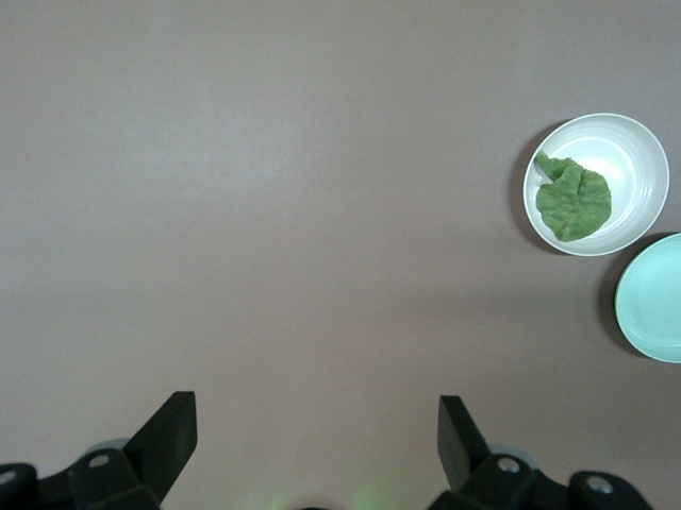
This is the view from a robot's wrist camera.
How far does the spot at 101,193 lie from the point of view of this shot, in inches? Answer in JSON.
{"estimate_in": 25.0}

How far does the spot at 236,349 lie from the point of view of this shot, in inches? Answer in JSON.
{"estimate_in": 26.3}

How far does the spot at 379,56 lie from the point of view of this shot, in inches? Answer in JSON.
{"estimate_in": 22.8}

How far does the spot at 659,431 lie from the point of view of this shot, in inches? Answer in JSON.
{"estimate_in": 25.8}

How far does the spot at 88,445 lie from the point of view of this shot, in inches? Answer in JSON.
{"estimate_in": 28.1}

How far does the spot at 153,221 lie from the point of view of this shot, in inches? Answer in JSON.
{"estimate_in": 25.1}

